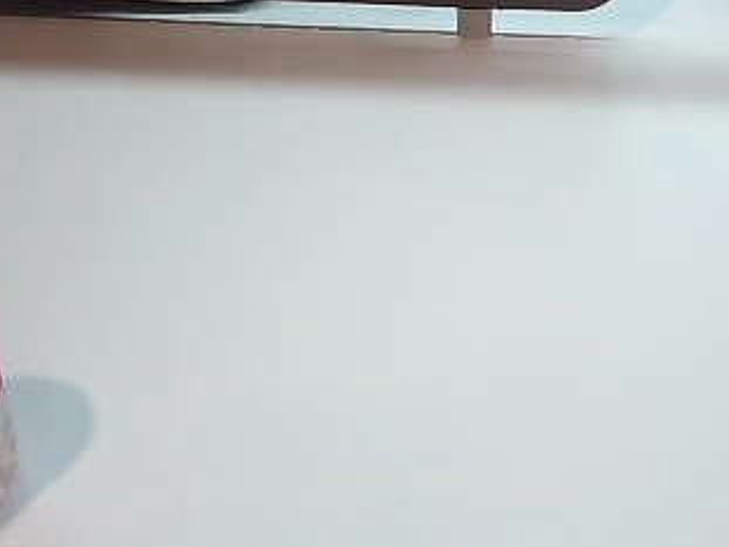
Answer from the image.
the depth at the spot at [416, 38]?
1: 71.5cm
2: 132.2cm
1

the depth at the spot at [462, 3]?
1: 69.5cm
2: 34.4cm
1

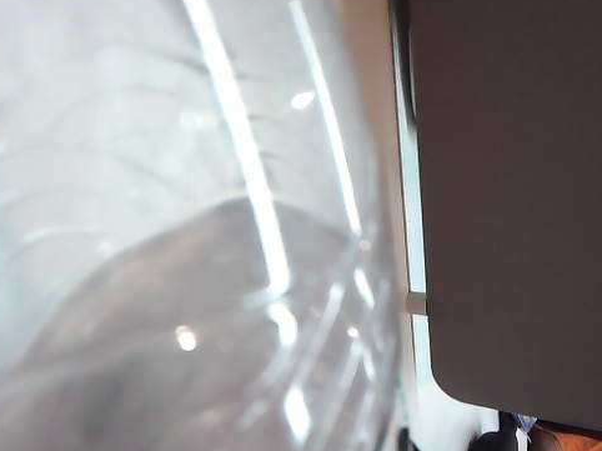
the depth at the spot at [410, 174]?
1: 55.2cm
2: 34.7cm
1

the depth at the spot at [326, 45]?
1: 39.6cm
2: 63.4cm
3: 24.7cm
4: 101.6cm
1

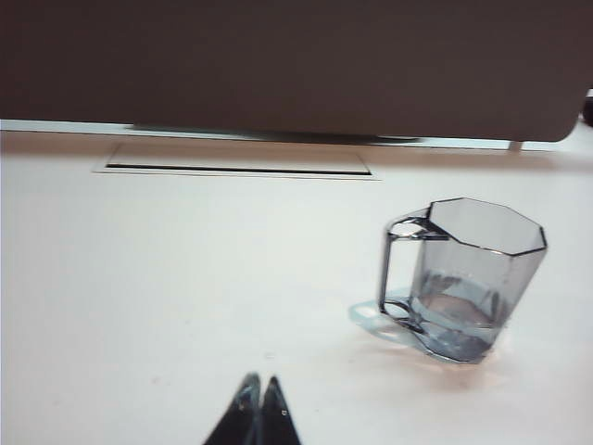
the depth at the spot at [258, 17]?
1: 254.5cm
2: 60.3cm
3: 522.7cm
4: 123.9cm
2

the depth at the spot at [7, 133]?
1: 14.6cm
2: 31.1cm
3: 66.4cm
3

